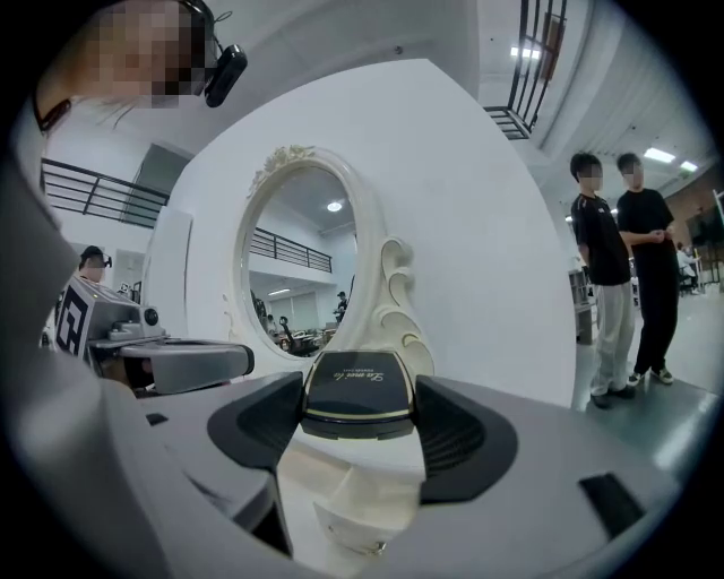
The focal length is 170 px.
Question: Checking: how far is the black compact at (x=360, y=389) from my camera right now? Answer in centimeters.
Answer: 10.0 cm

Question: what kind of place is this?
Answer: it's a big indoor room with white walls and a railed upper level.

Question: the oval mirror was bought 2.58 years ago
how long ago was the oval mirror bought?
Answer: 2.58 years ago

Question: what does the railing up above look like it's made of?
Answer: it looks like it's made of dark metal.

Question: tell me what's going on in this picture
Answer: a gripper holds a small black case with gold trim in front of an ornate oval mirror, while two people in black tops stand off to the right.

